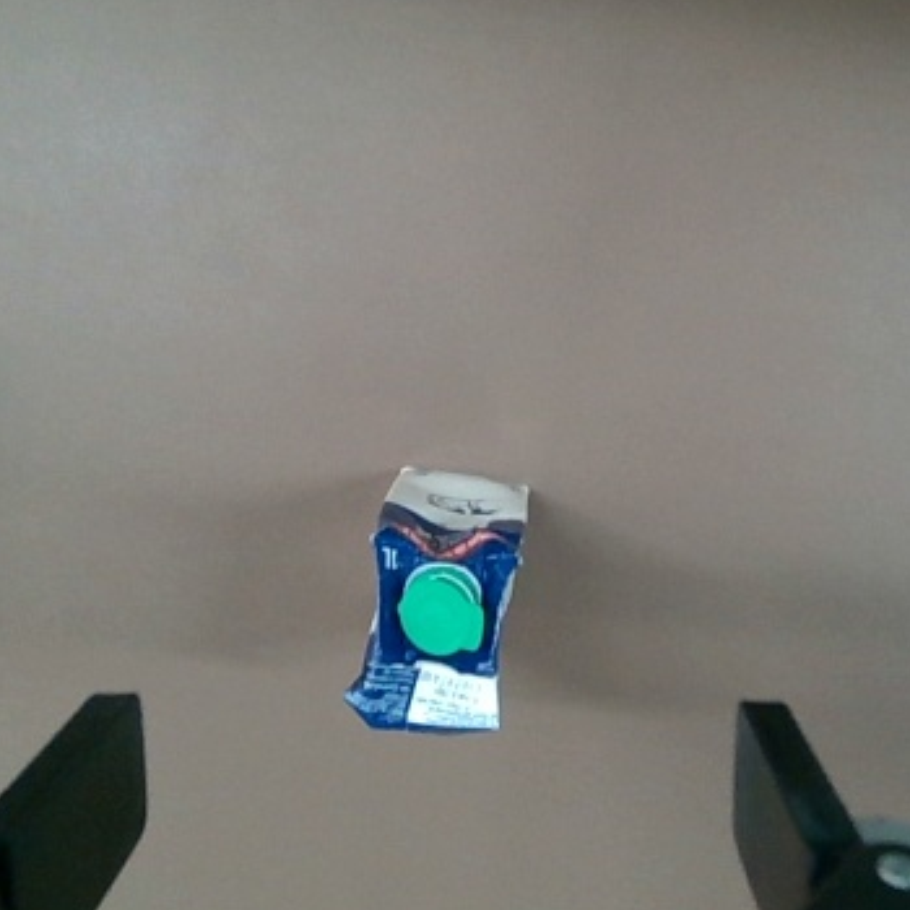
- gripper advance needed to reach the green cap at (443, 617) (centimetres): 23.1
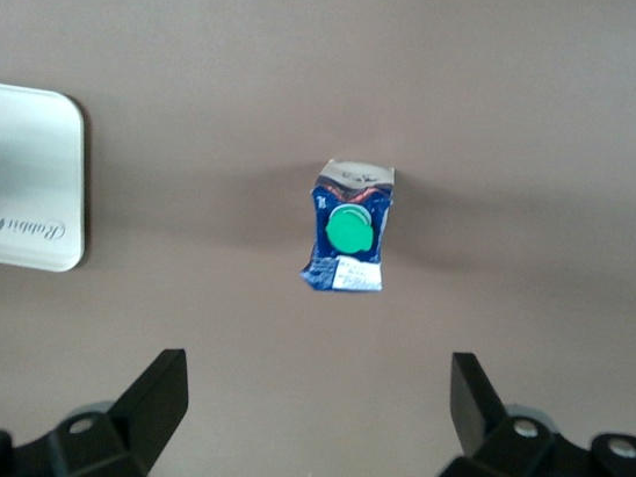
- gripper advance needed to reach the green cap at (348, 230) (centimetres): 18.2
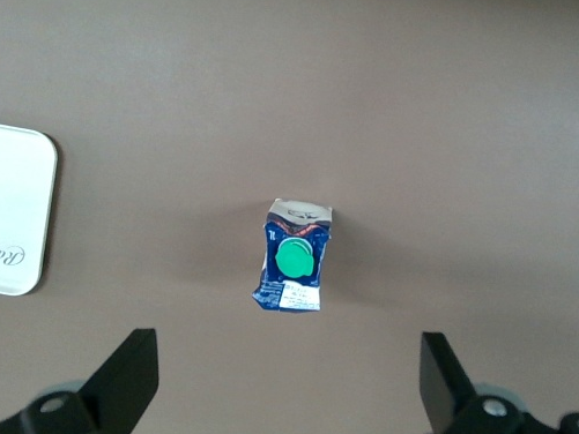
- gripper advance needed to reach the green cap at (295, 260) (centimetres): 23.7
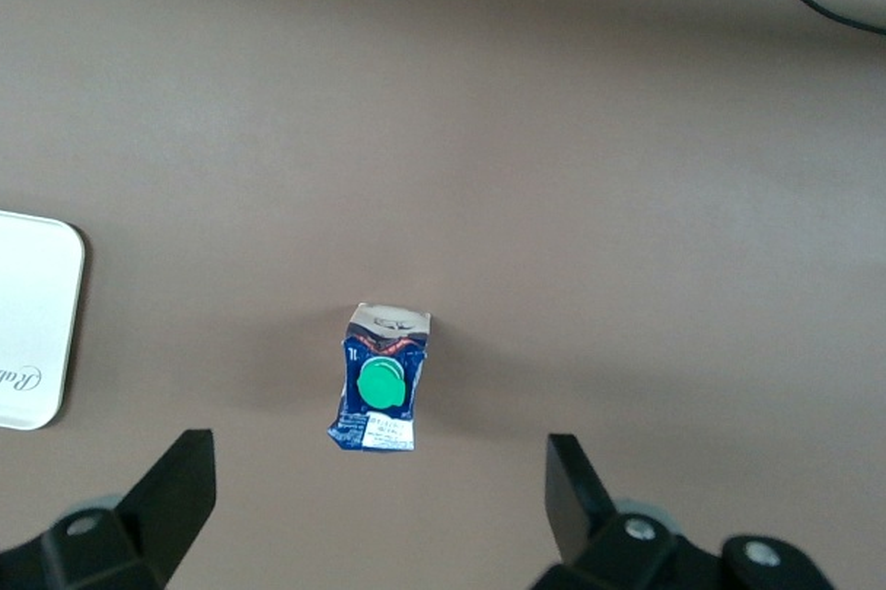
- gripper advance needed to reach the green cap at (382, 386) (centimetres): 23.1
